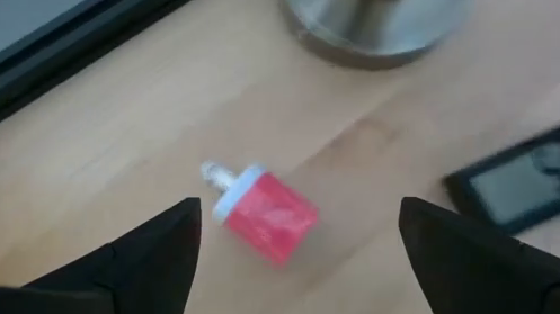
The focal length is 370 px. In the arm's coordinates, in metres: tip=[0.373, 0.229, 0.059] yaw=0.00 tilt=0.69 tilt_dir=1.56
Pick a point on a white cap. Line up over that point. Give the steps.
White cap: pixel (239, 191)
Spot straight below the gripper: (292, 221)
Error right in the image: about -0.020 m
Error up in the image: about 0.011 m
Image right, in the arm's axes = (cos(yaw), sin(yaw)) = (cos(0.00), sin(0.00)) = (1.000, 0.000)
Image up, in the arm's axes = (-sin(yaw), cos(yaw)) = (0.000, 1.000)
Move = error right * image right + error up * image up = -0.020 * (1.000, 0.000) + 0.011 * (0.000, 1.000) = (-0.020, 0.011) m
Goal = tip + move = (0.373, 0.229) + (-0.020, 0.011) = (0.353, 0.240) m
Distance to move = sqrt((-0.020)^2 + 0.011^2) = 0.023 m
Already lined up (within 0.02 m)? 0.023 >= 0.02, so no
